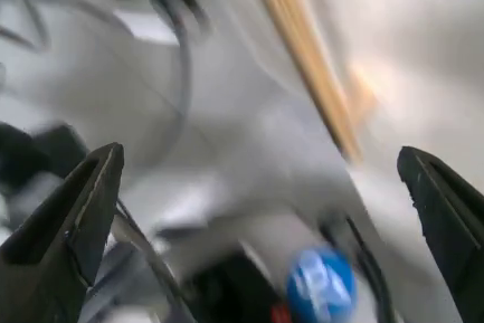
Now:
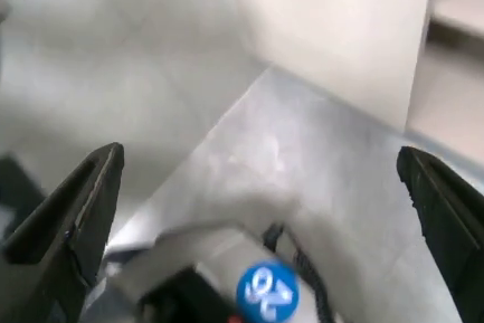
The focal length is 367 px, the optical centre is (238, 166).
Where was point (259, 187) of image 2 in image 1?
[327, 163]
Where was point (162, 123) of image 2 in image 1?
[221, 100]
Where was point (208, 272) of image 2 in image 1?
[259, 259]
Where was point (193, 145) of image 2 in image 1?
[259, 118]
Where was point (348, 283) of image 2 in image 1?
[424, 275]
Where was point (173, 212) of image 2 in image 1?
[240, 189]
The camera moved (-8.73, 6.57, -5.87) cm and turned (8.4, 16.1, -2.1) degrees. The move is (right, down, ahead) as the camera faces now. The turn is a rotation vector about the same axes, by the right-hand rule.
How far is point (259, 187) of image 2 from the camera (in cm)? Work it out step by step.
Same point in image 1: (327, 163)
Lens distortion: small
Corrected for the turn = (327, 163) rotated by (-8.4, -16.1, 2.1) degrees = (221, 218)
Shift in x = 221 - 259 = -38 px
Pixels from centre = 221 - 238 = -17 px
Depth = (focal length * move right - pixels from centre * move ahead) / shift = (367 * (-8.73) - (-17) * (-5.87)) / (-38) = (-3203.91 - 99.79) / (-38) = -3303.7 / (-38) = 86.9 cm
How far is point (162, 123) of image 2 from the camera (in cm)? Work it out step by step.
Same point in image 1: (221, 100)
Lens distortion: small
Corrected for the turn = (221, 100) rotated by (-8.4, -16.1, 2.1) degrees = (116, 150)
Shift in x = 116 - 162 = -46 px
Pixels from centre = 116 - 238 = -122 px
Depth = (focal length * move right - pixels from centre * move ahead) / shift = (367 * (-8.73) - (-122) * (-5.87)) / (-46) = (-3203.91 - 716.14) / (-46) = -3920.05 / (-46) = 85.2 cm
